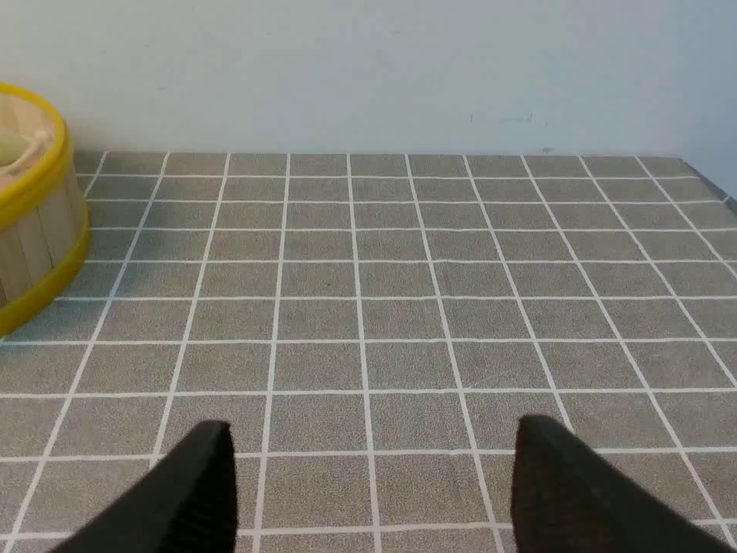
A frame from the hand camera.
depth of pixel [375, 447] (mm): 313
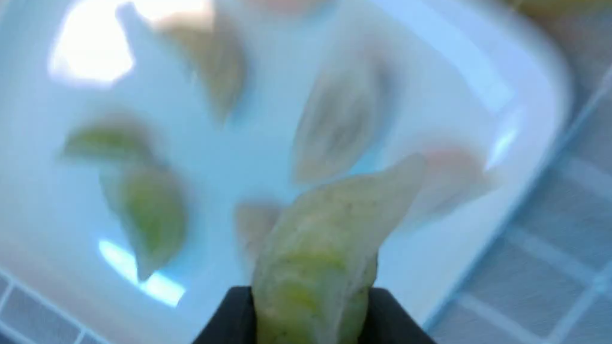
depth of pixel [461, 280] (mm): 252
